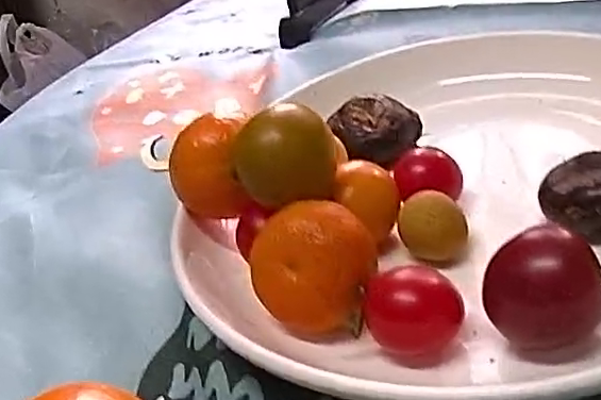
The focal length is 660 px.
width across the red tomato near 413,309 - 32 mm
closer one (the white plate, the red tomato near 413,309) - The red tomato
